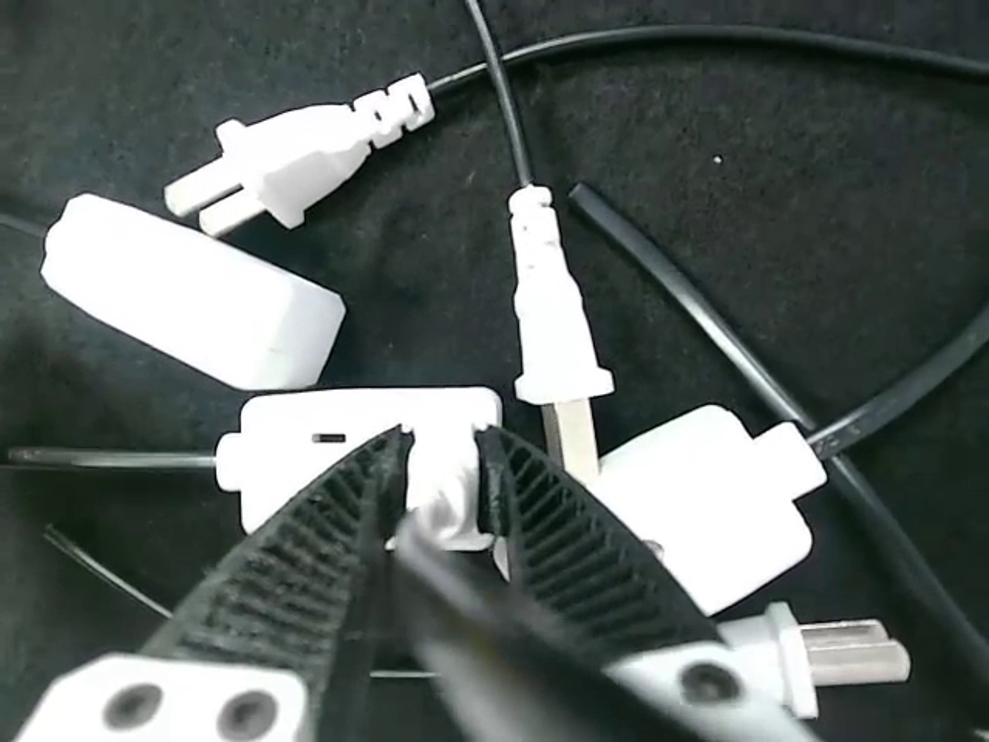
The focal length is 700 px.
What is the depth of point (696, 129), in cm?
12.9
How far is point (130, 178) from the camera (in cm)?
15.1
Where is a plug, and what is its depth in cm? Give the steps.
Pixel: (280, 163)
Endpoints: (166, 197), (392, 141)
Size in pixels = sqrt((392 - 166)^2 + (197 - 141)^2) = 233 px
Actual size: about 4.3 cm
Depth = focal length * actual size / size in pixels = 700 * 4.3 / 233 = 12.9 cm
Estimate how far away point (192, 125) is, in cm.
14.7
